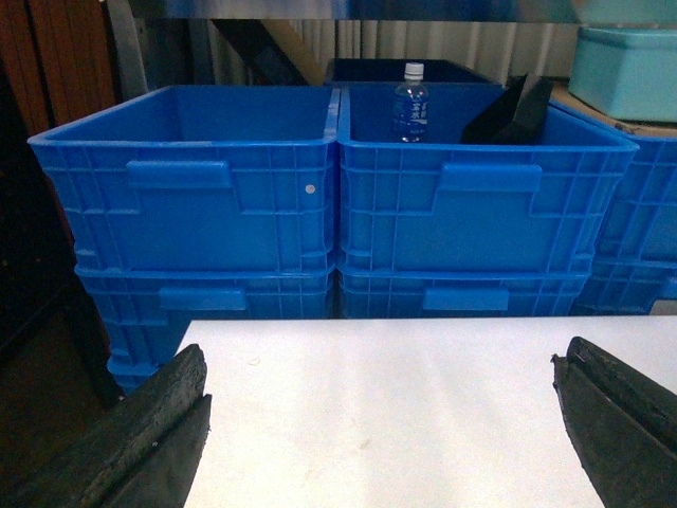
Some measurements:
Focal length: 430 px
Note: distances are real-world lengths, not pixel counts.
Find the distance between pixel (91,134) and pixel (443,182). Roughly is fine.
About 41 cm
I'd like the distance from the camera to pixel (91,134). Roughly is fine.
About 50 cm
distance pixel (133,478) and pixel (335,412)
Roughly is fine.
About 34 cm
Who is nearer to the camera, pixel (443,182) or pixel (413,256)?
Pixel (443,182)
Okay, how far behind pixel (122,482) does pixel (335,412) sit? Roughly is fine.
About 33 cm
